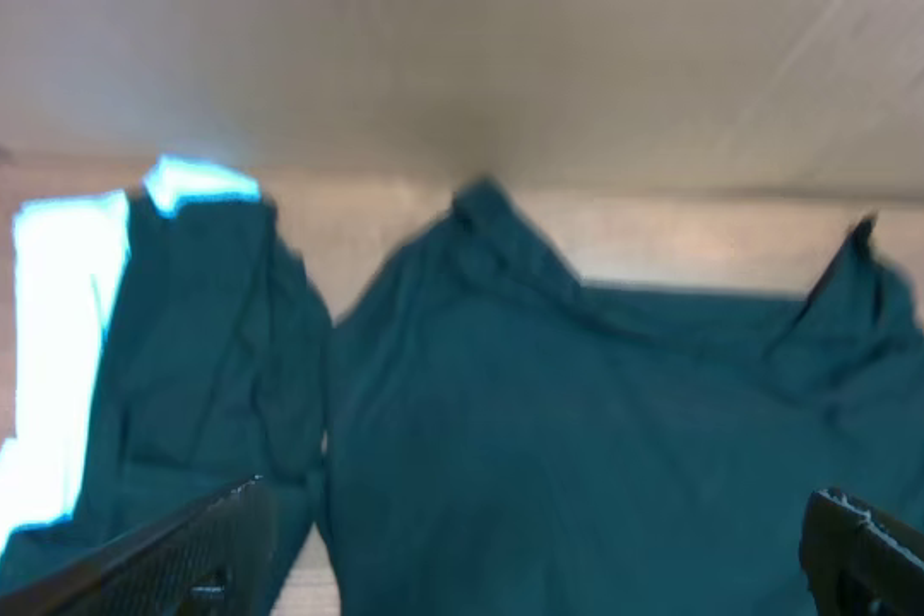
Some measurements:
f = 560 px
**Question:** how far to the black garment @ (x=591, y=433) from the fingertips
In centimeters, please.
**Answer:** The gap from the gripper tips to the black garment @ (x=591, y=433) is around 43.2 cm.

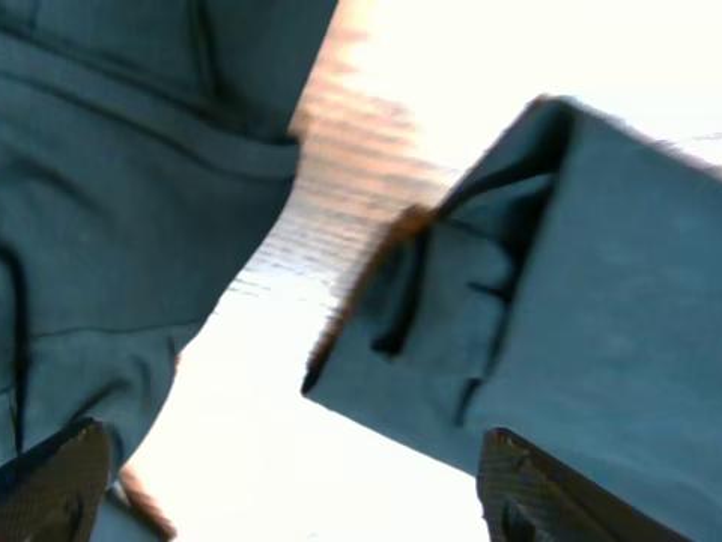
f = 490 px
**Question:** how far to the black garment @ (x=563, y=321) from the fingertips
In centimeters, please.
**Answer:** The gap from the gripper tips to the black garment @ (x=563, y=321) is around 13.1 cm.

